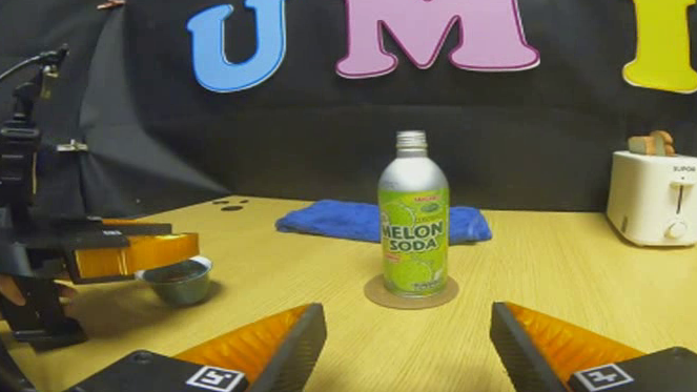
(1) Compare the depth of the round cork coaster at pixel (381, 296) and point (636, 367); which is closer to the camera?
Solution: point (636, 367)
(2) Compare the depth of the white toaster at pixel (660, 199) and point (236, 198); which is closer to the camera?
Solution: white toaster at pixel (660, 199)
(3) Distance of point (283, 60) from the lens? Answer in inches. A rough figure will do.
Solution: 25
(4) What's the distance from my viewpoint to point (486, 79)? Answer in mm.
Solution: 512
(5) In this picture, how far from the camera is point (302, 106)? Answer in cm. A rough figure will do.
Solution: 67
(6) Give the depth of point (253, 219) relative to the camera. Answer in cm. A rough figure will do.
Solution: 68
